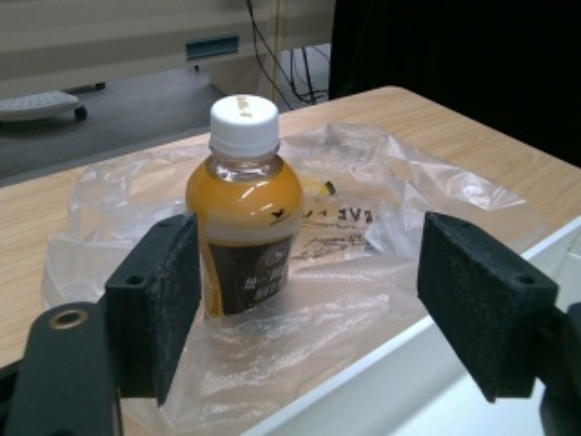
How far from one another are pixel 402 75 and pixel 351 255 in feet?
4.59

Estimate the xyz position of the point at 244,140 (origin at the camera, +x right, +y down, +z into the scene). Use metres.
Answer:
(-0.020, -0.032, 0.164)

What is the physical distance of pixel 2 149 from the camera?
4.927 feet

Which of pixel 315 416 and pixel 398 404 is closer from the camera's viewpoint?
pixel 315 416

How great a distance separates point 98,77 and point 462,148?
3.921ft

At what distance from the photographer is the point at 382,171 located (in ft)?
1.09

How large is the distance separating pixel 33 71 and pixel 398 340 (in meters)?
1.36

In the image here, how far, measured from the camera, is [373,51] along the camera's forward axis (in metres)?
1.41

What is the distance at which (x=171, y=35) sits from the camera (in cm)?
131.0

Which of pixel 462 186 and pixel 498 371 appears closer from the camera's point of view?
pixel 498 371

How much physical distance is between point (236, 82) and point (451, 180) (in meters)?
1.71

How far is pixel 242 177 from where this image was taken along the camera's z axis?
0.17 meters

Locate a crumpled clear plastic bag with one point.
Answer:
[391, 191]

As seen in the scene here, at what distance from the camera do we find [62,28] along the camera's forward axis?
3.696 feet

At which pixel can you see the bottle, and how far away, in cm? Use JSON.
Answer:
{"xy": [246, 213], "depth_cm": 17.6}

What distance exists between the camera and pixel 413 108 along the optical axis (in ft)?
1.93

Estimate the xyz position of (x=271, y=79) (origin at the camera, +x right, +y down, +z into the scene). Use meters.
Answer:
(-0.082, -0.581, 1.644)

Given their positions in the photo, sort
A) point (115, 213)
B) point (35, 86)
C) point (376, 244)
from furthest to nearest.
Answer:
1. point (35, 86)
2. point (376, 244)
3. point (115, 213)

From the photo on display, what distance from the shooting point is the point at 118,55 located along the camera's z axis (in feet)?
4.12
